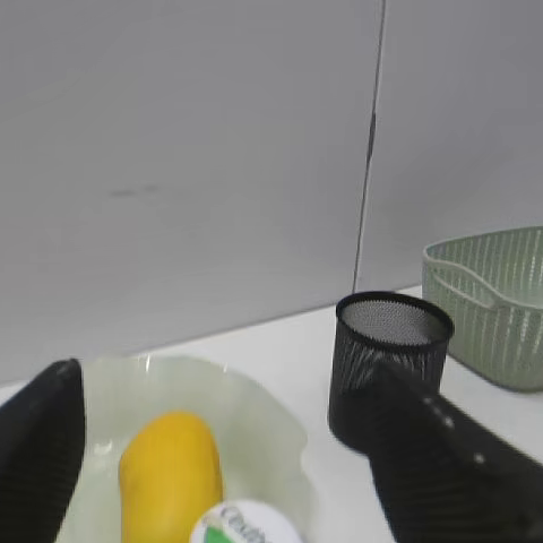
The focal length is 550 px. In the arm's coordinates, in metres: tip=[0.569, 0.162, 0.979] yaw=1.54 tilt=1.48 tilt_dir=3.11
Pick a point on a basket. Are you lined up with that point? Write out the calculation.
Basket: at (523, 327)
Spot straight below the gripper: below the image
Offset right in the image ~ 0.249 m
Offset up in the image ~ 0.283 m
Image right, in the arm's axes = (cos(yaw), sin(yaw)) = (cos(1.54), sin(1.54)) = (0.031, 1.000)
Image up, in the arm's axes = (-sin(yaw), cos(yaw)) = (-1.000, 0.031)
Move = offset right * image right + offset up * image up = 0.249 * (0.031, 1.000) + 0.283 * (-1.000, 0.031) = (-0.275, 0.258) m
Goal = tip + move = (0.569, 0.162) + (-0.275, 0.258) = (0.294, 0.420) m
Length of the move = sqrt((-0.275)**2 + 0.258**2) = 0.377 m
Lined up (within 0.02 m)? 0.377 >= 0.02, so no
